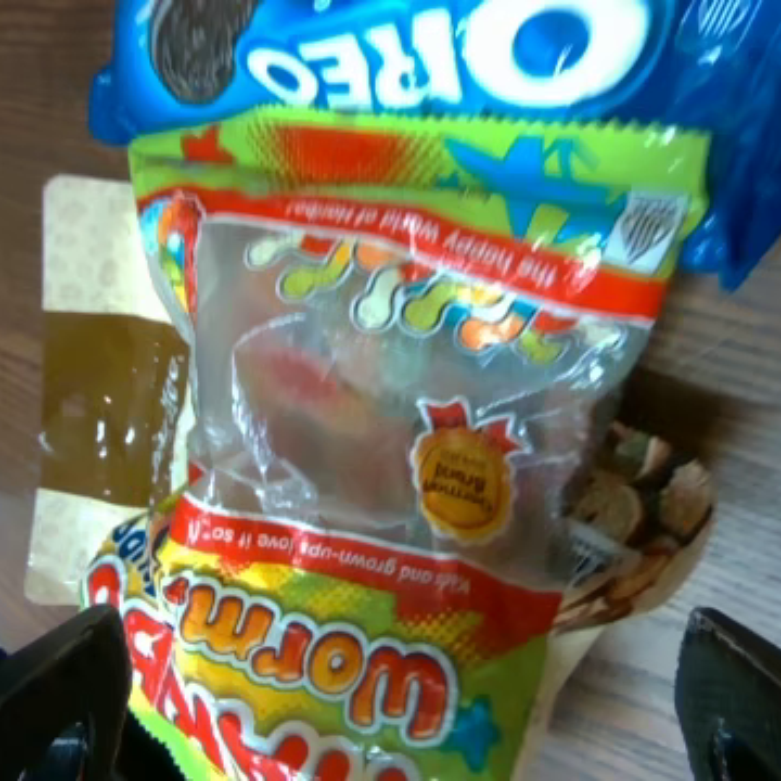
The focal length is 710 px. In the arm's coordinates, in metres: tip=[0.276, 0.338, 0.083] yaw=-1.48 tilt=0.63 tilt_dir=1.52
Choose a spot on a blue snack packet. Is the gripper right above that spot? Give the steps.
Blue snack packet: pixel (740, 68)
Spot straight below the gripper: (576, 479)
Gap right in the picture ≈ 0.019 m
Gap up in the picture ≈ 0.075 m
Picture right, in the arm's axes = (cos(yaw), sin(yaw)) = (cos(-1.48), sin(-1.48)) = (0.091, -0.996)
Picture up, in the arm's axes = (-sin(yaw), cos(yaw)) = (0.996, 0.091)
Move = gap right × picture right + gap up × picture up = 0.019 × (0.091, -0.996) + 0.075 × (0.996, 0.091) = (0.076, -0.012) m
Target = tip + move = (0.276, 0.338) + (0.076, -0.012) = (0.352, 0.326) m
Distance to move = √(0.076² + (-0.012)²) = 0.077 m
Lined up (within 0.02 m)? 0.077 ≥ 0.02, so no
